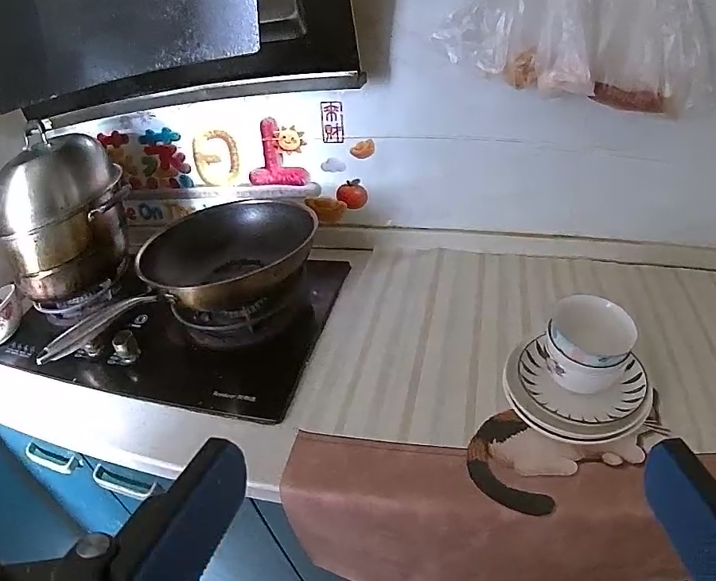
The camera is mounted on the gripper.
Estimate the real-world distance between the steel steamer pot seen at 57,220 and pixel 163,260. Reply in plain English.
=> 21.8 cm
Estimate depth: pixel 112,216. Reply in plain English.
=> Its depth is about 84.1 cm.
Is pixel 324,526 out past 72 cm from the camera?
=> no
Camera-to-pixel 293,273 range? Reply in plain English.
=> It's about 76.6 cm away.
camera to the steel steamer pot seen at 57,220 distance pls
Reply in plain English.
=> 73.3 cm or so.
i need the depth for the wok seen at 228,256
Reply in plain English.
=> 85.0 cm, roughly.
